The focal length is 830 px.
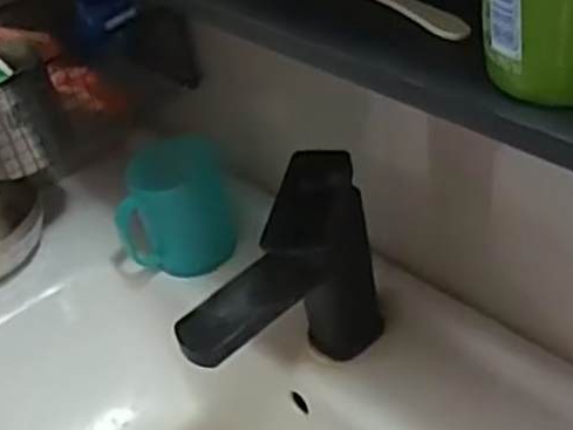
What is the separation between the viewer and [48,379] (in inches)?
29.33

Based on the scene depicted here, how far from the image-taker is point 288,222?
0.523 m

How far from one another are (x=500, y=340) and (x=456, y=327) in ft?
0.121

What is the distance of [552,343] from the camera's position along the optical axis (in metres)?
0.581

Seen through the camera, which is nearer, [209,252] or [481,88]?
[481,88]

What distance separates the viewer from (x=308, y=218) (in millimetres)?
527

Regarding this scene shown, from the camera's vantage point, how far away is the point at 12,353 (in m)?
0.735

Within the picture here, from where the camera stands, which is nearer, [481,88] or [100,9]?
[481,88]

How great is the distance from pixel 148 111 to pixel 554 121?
21.59 inches

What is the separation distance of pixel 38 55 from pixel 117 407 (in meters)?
0.314

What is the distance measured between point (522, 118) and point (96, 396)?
53.6 cm

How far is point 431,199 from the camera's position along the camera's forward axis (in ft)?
2.193

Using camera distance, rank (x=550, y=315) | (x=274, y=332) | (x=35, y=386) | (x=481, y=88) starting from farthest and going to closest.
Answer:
(x=35, y=386) > (x=274, y=332) > (x=550, y=315) > (x=481, y=88)

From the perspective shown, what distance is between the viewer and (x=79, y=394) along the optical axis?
753 millimetres

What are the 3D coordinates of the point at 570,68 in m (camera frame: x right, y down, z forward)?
(0.116, -0.060, 0.329)

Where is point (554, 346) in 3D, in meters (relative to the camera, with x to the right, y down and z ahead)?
(0.192, 0.094, 0.579)

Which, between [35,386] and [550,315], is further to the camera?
[35,386]

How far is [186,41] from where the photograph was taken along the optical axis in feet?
2.573

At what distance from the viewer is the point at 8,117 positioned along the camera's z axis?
688mm

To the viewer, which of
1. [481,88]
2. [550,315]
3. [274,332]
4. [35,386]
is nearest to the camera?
[481,88]

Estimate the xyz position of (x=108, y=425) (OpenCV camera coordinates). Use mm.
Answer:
(-157, 187, 757)

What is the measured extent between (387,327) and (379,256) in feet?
0.212

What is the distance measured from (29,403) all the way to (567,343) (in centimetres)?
45.4
